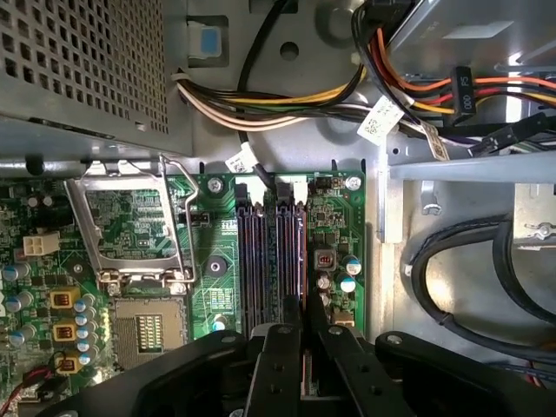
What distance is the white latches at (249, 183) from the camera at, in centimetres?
Measured from the camera, the white latches at (249, 183) are 16.5 cm away.
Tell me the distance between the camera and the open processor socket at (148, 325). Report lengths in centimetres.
The range from the camera to the open processor socket at (148, 325) is 18.7 cm.
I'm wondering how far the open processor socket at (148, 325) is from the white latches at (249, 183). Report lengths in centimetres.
The distance from the white latches at (249, 183) to the open processor socket at (148, 325) is 9.7 cm.
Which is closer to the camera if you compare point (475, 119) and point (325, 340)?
Checking point (475, 119) against point (325, 340), the one with less depth is point (325, 340).
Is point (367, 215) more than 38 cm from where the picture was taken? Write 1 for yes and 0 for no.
0
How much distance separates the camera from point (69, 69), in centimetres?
Point (69, 69) has a depth from the camera of 7.8 cm.
